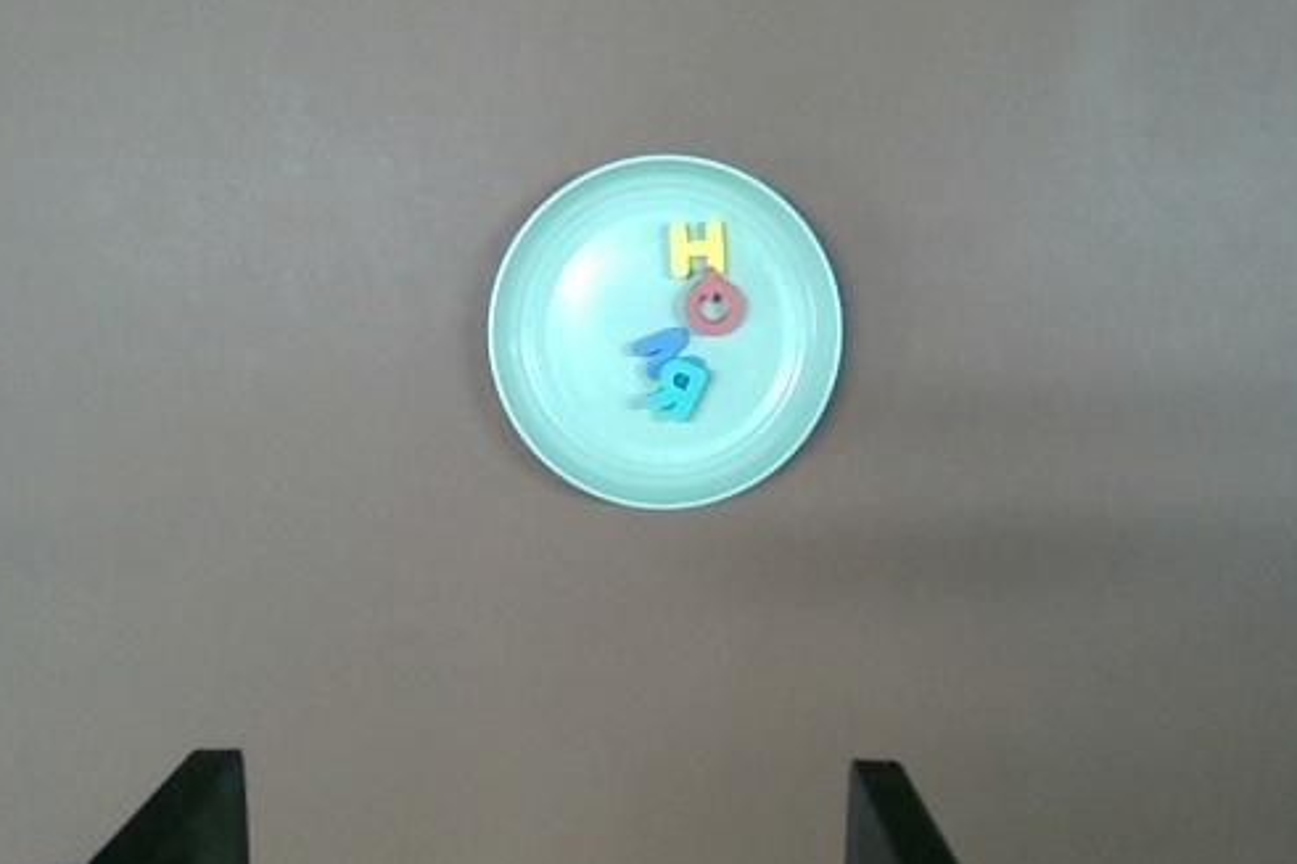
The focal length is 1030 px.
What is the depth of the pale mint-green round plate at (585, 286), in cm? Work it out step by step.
Actual span ≈ 19.9 cm
Opposite edges: (665, 157), (665, 508)
Apparent span = 508 − 157 = 351 px
Distance = focal length × actual span ÷ apparent span = 1030 × 19.9 ÷ 351 = 58.4 cm
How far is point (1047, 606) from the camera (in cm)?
61.9
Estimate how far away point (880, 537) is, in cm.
61.6
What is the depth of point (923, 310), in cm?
59.8
